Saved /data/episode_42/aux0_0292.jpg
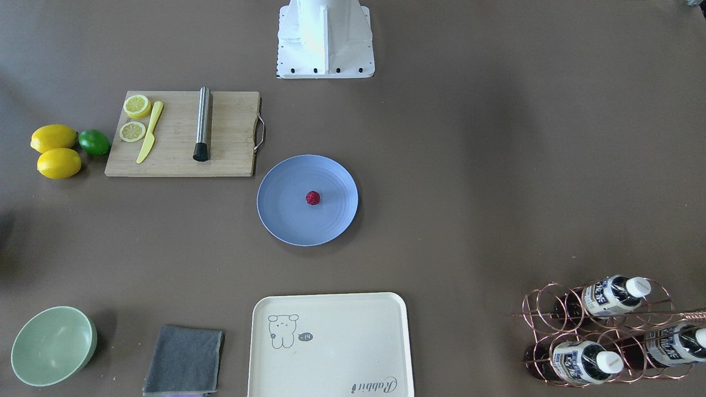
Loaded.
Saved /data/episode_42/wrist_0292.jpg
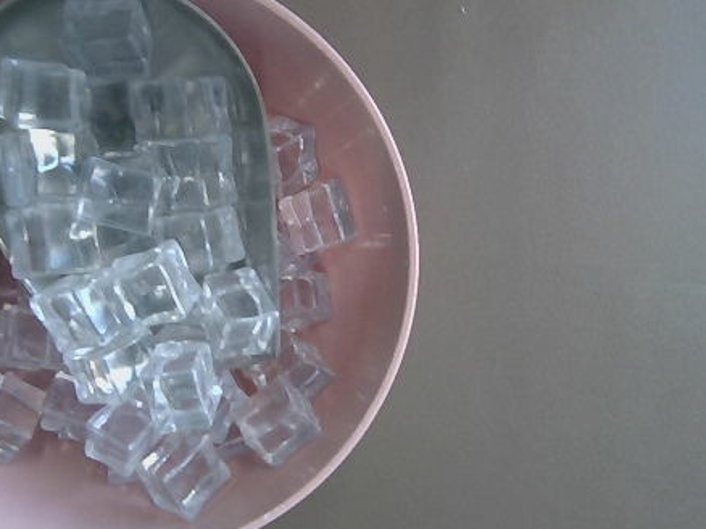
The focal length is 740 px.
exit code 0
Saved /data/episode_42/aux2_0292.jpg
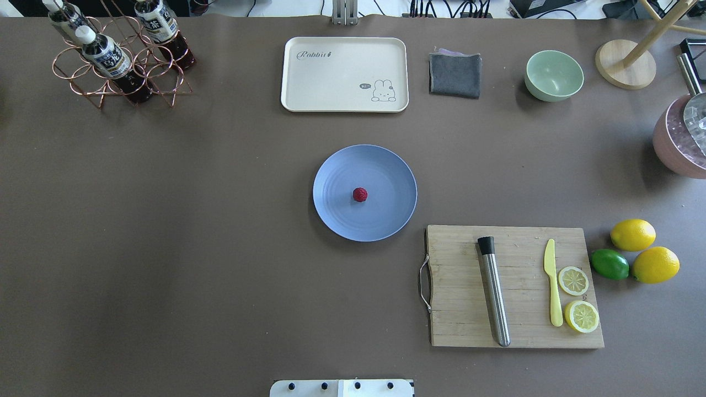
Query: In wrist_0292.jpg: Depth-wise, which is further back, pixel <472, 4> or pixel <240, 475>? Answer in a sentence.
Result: Ranking pixel <472, 4> and pixel <240, 475> by depth, the farther comes out as pixel <472, 4>.
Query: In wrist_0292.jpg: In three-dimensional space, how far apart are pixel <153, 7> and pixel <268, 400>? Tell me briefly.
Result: Pixel <153, 7> and pixel <268, 400> are 0.141 metres apart.
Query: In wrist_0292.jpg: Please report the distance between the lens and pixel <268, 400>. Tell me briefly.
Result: Along the camera's viewing axis, pixel <268, 400> is 0.273 metres out.
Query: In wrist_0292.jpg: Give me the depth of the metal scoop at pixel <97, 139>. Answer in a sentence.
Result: As far as I can tell, the metal scoop at pixel <97, 139> is 0.239 metres from the camera.
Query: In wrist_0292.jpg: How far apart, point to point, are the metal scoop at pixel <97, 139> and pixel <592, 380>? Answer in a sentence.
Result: Between the metal scoop at pixel <97, 139> and pixel <592, 380>, the distance is 0.267 metres.
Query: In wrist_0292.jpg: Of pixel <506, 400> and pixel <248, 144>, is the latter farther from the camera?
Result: nope
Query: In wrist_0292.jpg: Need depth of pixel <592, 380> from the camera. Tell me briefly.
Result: Along the camera's viewing axis, pixel <592, 380> is 0.383 metres out.
